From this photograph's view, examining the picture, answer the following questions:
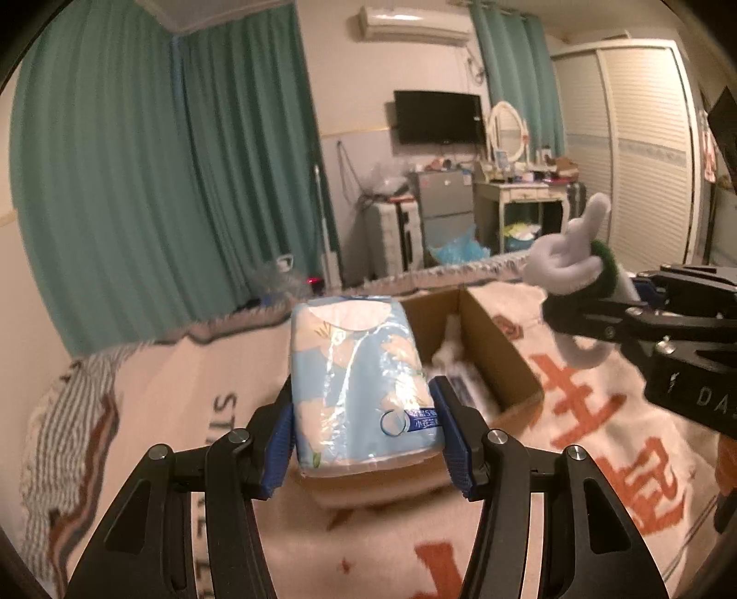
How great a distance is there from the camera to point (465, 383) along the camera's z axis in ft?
0.919

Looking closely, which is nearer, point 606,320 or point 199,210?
point 606,320

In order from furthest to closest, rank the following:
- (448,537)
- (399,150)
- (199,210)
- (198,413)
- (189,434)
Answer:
(399,150) → (199,210) → (198,413) → (189,434) → (448,537)

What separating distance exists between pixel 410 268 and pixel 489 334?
1.574 metres

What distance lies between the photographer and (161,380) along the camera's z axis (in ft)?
1.250

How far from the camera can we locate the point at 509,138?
180.2cm

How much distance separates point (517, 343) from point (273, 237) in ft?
6.454

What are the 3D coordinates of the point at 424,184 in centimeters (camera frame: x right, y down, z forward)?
(36.6, -77.5, 161.8)

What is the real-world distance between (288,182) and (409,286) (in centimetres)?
172.1

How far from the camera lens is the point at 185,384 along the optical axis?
15.33 inches

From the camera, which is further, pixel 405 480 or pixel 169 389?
pixel 169 389

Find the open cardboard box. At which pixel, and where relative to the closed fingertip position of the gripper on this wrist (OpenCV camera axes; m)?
(500,355), offset (0.139, 0.012, 0.138)

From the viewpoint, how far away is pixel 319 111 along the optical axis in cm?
162.9

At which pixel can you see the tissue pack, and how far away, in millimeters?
(357, 378), 99 millimeters

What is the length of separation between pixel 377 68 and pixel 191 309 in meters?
2.033

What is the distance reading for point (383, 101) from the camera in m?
1.637

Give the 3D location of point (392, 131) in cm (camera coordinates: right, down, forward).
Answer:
(18.9, -128.7, 175.0)

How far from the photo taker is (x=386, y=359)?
105 millimetres

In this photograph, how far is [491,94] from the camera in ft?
5.442
